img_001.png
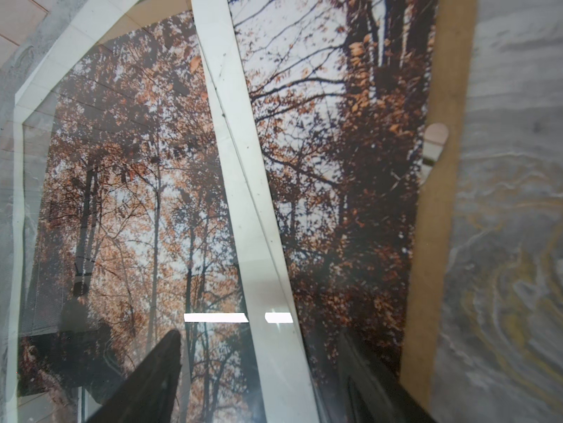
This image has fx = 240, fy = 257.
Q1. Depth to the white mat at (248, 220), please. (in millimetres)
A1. 118mm

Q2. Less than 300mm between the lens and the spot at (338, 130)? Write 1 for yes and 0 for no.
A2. 1

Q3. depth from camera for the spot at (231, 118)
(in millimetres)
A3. 127mm

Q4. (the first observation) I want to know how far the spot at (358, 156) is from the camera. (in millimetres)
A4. 102mm

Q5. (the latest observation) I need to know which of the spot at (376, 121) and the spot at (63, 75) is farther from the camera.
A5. the spot at (63, 75)

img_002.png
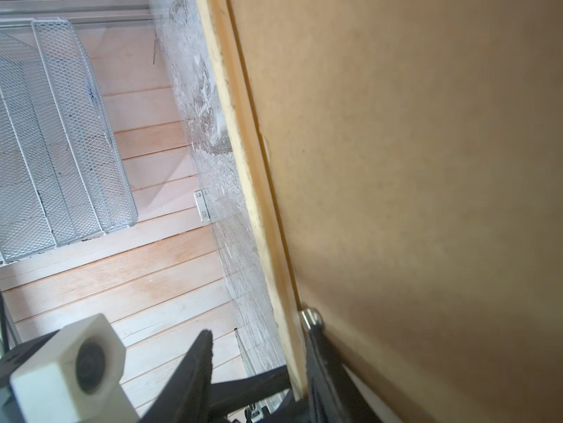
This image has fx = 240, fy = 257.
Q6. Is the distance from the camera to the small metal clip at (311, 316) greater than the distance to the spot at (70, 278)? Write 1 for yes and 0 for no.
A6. 0

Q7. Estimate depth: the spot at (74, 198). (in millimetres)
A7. 440mm

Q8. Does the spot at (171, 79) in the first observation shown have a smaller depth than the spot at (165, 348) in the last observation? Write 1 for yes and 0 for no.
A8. 1

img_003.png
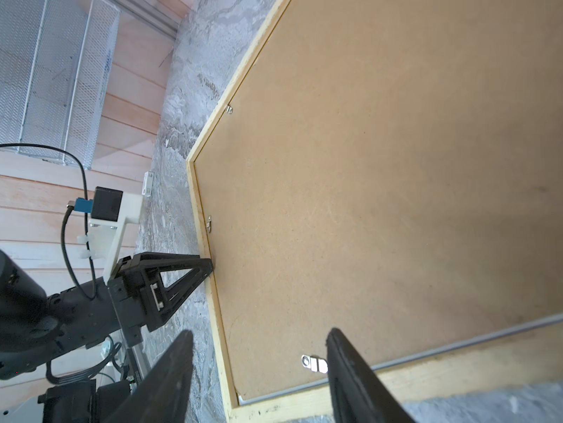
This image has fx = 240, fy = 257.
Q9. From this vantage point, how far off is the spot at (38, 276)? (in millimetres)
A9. 541mm

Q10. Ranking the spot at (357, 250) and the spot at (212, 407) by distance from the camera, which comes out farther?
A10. the spot at (212, 407)

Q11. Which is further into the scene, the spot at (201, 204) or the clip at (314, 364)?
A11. the spot at (201, 204)

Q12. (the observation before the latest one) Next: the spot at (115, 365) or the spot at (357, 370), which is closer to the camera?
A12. the spot at (357, 370)

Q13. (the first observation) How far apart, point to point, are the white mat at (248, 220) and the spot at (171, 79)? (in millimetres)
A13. 106mm

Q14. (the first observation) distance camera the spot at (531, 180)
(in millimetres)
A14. 85mm

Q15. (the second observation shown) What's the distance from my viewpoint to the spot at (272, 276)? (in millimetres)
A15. 96mm

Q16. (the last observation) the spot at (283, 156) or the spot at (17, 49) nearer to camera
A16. the spot at (283, 156)

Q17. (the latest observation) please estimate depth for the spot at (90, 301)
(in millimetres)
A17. 215mm

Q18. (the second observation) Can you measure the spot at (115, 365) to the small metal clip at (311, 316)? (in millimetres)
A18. 99mm

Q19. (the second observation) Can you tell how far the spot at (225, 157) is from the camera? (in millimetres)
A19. 202mm

